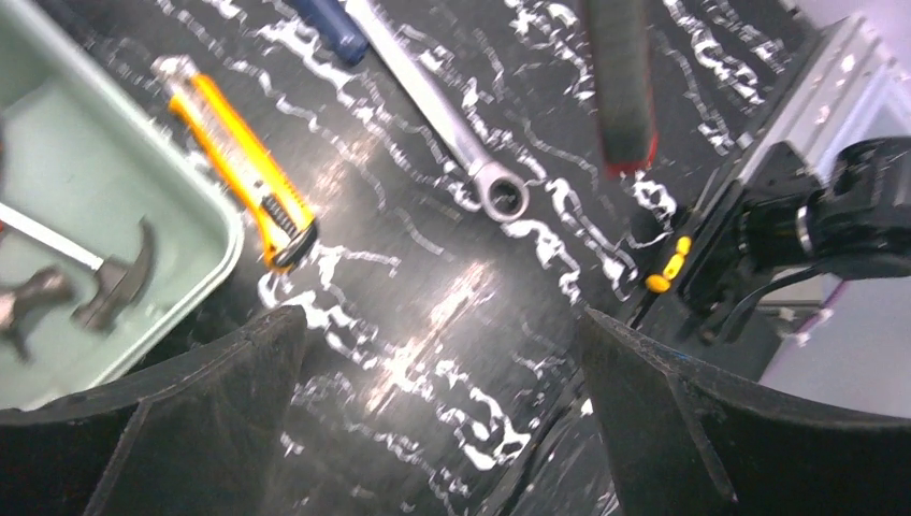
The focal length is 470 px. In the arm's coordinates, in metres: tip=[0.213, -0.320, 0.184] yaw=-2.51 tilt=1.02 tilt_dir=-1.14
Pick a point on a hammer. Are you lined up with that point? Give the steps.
Hammer: pixel (121, 276)
Where the gripper would land, going straight down: (363, 316)
Error right in the picture ≈ -0.136 m
Error up in the picture ≈ 0.022 m
Picture right, in the arm's axes = (cos(yaw), sin(yaw)) = (cos(-2.51), sin(-2.51)) = (-0.807, -0.590)
Picture up, in the arm's axes = (-sin(yaw), cos(yaw)) = (0.590, -0.807)
Move = error right × picture right + error up × picture up = -0.136 × (-0.807, -0.590) + 0.022 × (0.590, -0.807) = (0.123, 0.062) m
Target = tip + move = (0.213, -0.320) + (0.123, 0.062) = (0.336, -0.258) m
Distance to move = √(0.123² + 0.062²) = 0.138 m
Lined up (within 0.02 m)? 0.138 ≥ 0.02, so no
